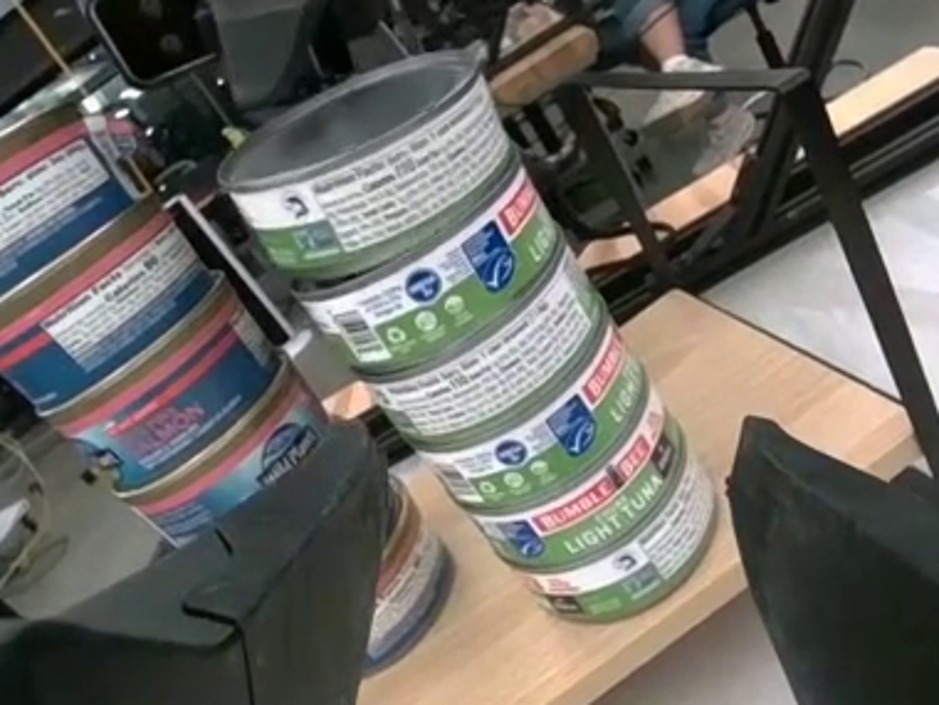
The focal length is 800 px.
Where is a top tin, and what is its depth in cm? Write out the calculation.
Position in the image: (362, 169)
Endpoints: (252, 228), (493, 107)
Apparent size = √((493 - 252)² + (228 - 107)²) = 270 px
Real size ≈ 7.6 cm
Depth = focal length × real size / apparent size = 800 × 7.6 / 270 = 22.5 cm
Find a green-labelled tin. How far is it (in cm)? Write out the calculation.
Position in the image: (411, 307)
Endpoints: (331, 341), (546, 214)
Apparent size = √((546 - 331)² + (341 - 214)²) = 250 px
Real size ≈ 7.5 cm
Depth = focal length × real size / apparent size = 800 × 7.5 / 250 = 24.0 cm
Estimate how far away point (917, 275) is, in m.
0.426
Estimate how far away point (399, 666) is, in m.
0.330
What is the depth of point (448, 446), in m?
0.254
